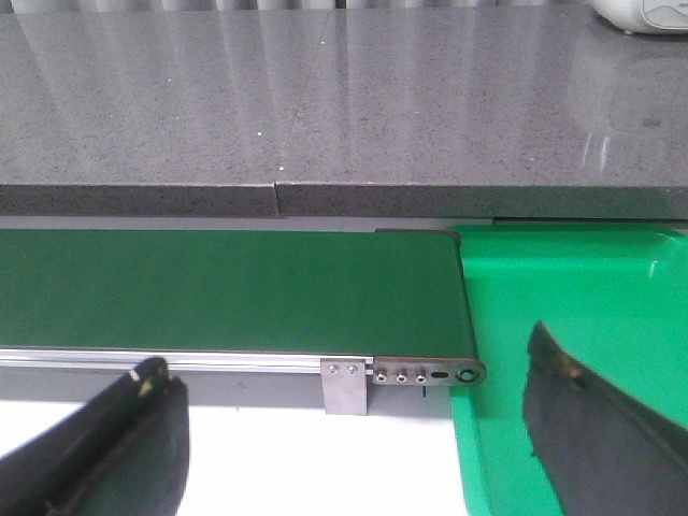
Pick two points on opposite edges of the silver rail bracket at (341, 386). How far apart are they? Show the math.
Real size: about 3.3 cm
Edges: (323, 387), (366, 385)
Apparent size = sqrt((366 - 323)^2 + (387 - 385)^2) = 43 px
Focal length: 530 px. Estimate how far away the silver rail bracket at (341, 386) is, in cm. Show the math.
Distance from the camera = focal length * real size / apparent size = 530 * 3.3 / 43 = 40.7 cm
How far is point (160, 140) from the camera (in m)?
0.609
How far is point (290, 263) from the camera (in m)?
0.470
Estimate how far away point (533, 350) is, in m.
0.120
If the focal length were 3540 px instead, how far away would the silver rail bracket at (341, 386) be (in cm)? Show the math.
Distance from the camera = focal length * real size / apparent size = 3540 * 3.3 / 43 = 271.7 cm
